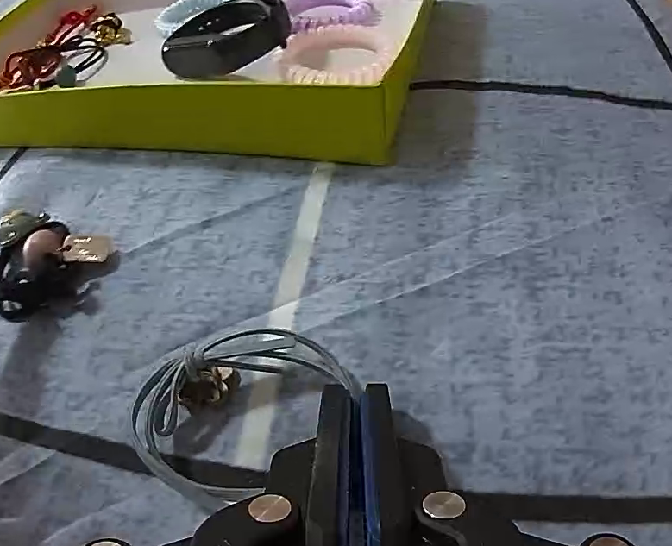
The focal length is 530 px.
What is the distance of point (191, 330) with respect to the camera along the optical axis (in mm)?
147

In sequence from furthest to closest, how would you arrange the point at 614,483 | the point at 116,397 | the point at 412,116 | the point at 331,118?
the point at 412,116 > the point at 331,118 > the point at 116,397 > the point at 614,483

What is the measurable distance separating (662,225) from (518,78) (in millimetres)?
92

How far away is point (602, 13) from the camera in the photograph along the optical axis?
0.242 meters

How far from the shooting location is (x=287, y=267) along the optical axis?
0.519 ft

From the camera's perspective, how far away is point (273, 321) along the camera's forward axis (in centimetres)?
14.6

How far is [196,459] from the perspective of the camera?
12.2cm

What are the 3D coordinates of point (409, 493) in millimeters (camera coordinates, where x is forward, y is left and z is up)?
(83, -12, -37)

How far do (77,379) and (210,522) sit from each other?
3.47 inches

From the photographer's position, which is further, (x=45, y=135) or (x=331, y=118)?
(x=45, y=135)

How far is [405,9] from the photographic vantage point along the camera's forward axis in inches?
10.03

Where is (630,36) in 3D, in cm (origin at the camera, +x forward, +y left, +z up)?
(22.4, -15.1, 12.2)

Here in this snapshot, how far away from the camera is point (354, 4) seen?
0.256 m

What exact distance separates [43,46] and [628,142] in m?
0.310

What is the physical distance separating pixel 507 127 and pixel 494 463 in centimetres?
12.5

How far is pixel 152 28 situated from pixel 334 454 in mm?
279

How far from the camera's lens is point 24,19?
0.963 ft

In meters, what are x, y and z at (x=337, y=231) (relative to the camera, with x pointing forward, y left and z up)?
(0.165, -0.001, 0.013)

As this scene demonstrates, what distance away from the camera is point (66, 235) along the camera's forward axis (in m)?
0.169

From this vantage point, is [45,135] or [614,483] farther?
[45,135]

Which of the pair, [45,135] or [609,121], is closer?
[609,121]

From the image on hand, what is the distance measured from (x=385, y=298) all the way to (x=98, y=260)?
97 millimetres

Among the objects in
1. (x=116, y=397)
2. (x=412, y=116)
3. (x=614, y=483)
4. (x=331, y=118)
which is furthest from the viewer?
(x=412, y=116)
